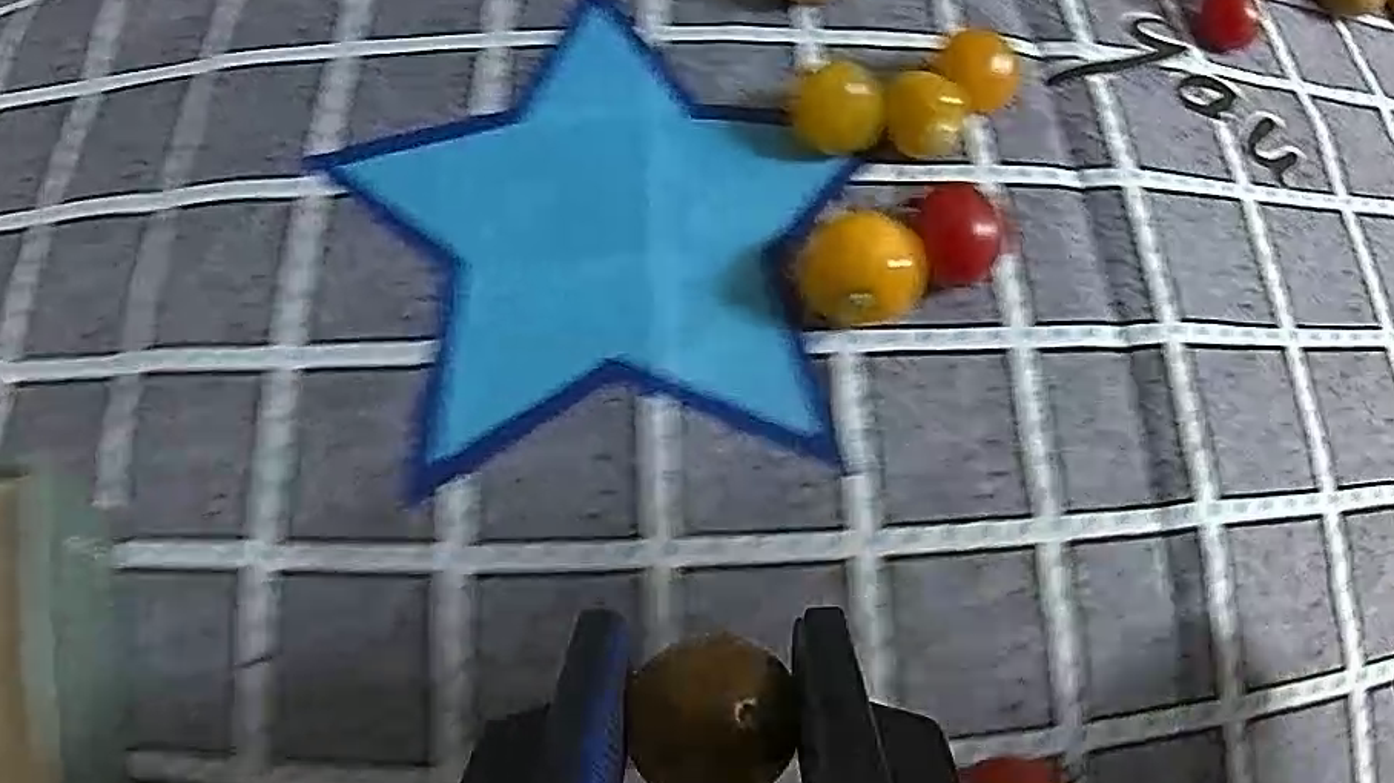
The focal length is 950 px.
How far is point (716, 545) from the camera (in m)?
0.179
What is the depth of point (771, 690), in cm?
11.1
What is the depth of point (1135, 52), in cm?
23.8
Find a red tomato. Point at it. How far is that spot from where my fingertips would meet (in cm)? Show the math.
Where the fingertips would meet: at (710, 639), depth ≈ 13.1 cm
Red tomato: at (963, 227), depth ≈ 19.0 cm
Ahead = object depth - fingertip depth = 19.0 - 13.1 = 5.9 cm
Right of the fingertips ≈ 5.2 cm
Down from the fingertips ≈ -6.9 cm
Total distance = √(ahead² + right² + down²) = √(5.9² + 5.2² + (-6.9)²) = 10.5 cm
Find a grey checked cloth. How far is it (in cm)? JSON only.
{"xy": [1150, 484], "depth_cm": 18.9}
